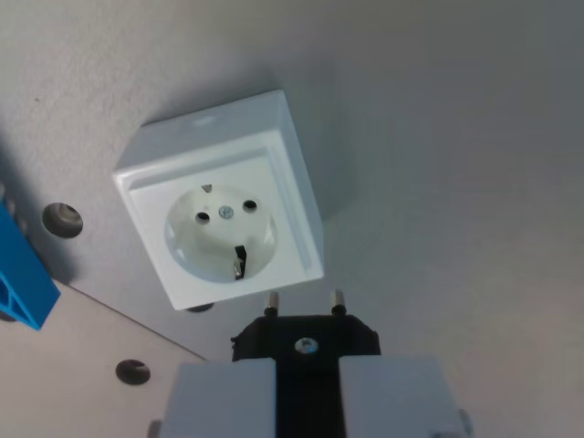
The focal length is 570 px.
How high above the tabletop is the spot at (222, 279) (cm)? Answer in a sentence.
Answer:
It's 4.7 cm up.
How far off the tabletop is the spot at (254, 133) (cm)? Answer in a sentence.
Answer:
It's 4.1 cm up.
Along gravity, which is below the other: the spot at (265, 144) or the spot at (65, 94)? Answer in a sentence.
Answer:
It's the spot at (65, 94).
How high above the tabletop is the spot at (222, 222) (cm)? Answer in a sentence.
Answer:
Its height is 3.2 cm.
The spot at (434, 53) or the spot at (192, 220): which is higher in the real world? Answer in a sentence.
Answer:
It's the spot at (192, 220).
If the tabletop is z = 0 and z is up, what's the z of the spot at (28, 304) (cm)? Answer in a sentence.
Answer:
Its height is 2.8 cm.
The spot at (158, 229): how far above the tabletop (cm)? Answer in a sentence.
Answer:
It's 4.9 cm up.
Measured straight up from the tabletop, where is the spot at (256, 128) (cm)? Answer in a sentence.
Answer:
Its height is 3.7 cm.
